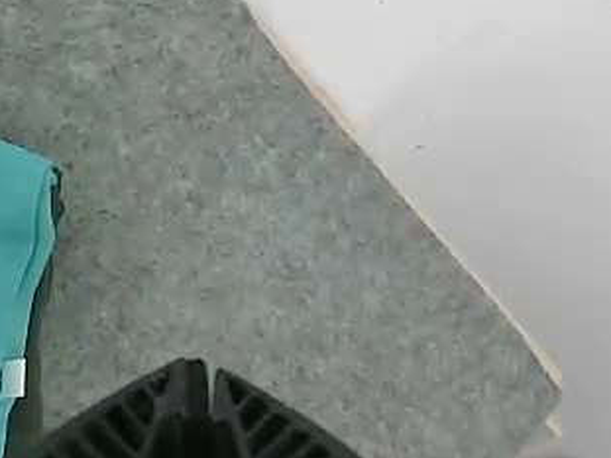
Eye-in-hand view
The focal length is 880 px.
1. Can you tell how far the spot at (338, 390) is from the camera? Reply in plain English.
Estimated at 0.453 m.
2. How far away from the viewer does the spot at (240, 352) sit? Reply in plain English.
0.436 m or so.
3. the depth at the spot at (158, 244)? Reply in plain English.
That's 0.440 m.
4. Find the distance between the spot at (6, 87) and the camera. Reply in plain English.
Estimated at 0.439 m.
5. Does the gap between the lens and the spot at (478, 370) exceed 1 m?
No
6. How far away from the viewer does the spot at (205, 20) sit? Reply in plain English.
It's about 0.519 m away.
